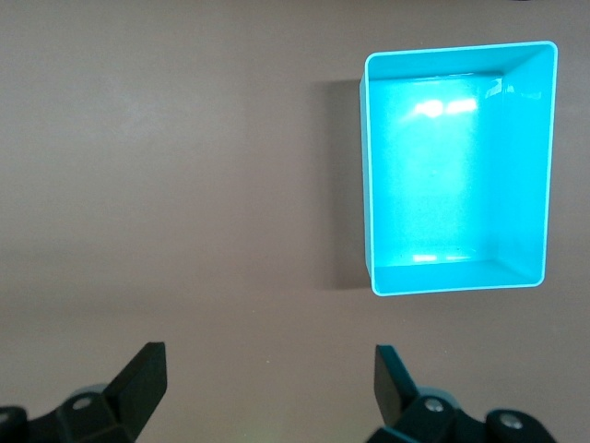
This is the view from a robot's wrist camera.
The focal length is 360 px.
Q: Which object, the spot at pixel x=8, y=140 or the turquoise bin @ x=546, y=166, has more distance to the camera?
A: The spot at pixel x=8, y=140
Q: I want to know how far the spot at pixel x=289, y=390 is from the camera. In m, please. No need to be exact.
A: 0.64 m
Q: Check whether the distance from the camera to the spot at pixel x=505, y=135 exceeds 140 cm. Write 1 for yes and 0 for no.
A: 0
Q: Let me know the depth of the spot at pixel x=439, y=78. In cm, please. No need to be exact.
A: 55 cm
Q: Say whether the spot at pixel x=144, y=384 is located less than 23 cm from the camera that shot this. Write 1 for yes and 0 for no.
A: 1
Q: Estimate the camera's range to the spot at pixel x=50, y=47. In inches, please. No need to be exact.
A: 21 in
